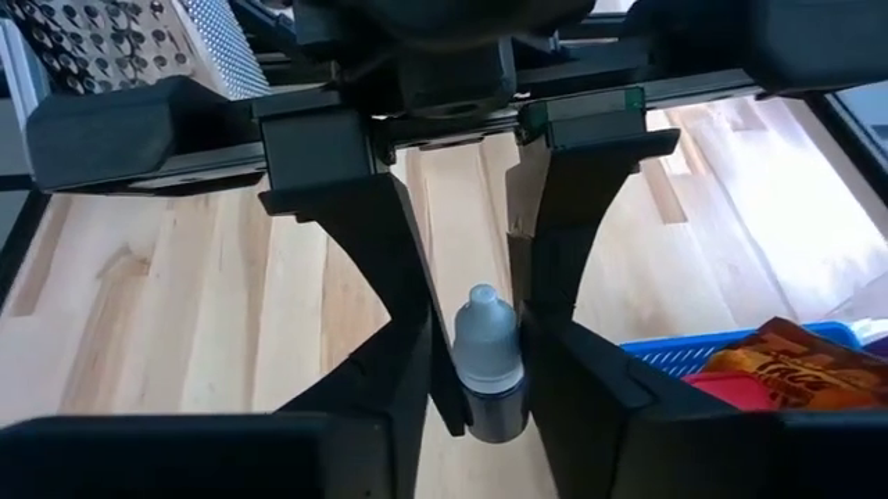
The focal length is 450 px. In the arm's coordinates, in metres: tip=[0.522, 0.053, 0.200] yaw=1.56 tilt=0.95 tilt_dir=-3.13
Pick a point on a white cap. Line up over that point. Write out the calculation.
White cap: at (486, 344)
Going straight down, the gripper lands at: (486, 323)
Offset right in the picture ≈ 0.000 m
Offset up in the picture ≈ -0.005 m
Picture right, in the arm's axes = (cos(yaw), sin(yaw)) = (cos(1.56), sin(1.56)) = (0.011, 1.000)
Picture up, in the arm's axes = (-sin(yaw), cos(yaw)) = (-1.000, 0.011)
Move = offset right × picture right + offset up × picture up = 0.000 × (0.011, 1.000) + (-0.005) × (-1.000, 0.011) = (0.005, 0.000) m
Target = tip + move = (0.522, 0.053) + (0.005, 0.000) = (0.527, 0.053) m
Length of the move = √(0.005² + 0.000²) = 0.005 m
Already lined up (within 0.02 m)? 0.005 < 0.02, so yes
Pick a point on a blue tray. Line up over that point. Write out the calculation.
Blue tray: at (676, 354)
Going straight down, the gripper lands at: (486, 323)
Offset right in the picture ≈ 0.122 m
Offset up in the picture ≈ 0.050 m (as if seen from straight overhead; perspective puts the point's pixel below the landing spot)
Picture right, in the arm's axes = (cos(yaw), sin(yaw)) = (cos(1.56), sin(1.56)) = (0.011, 1.000)
Picture up, in the arm's axes = (-sin(yaw), cos(yaw)) = (-1.000, 0.011)
Move = offset right × picture right + offset up × picture up = 0.122 × (0.011, 1.000) + 0.050 × (-1.000, 0.011) = (-0.049, 0.123) m
Target = tip + move = (0.522, 0.053) + (-0.049, 0.123) = (0.473, 0.176) m
Length of the move = √((-0.049)² + 0.123²) = 0.132 m
Already lined up (within 0.02 m)? 0.132 ≥ 0.02, so no
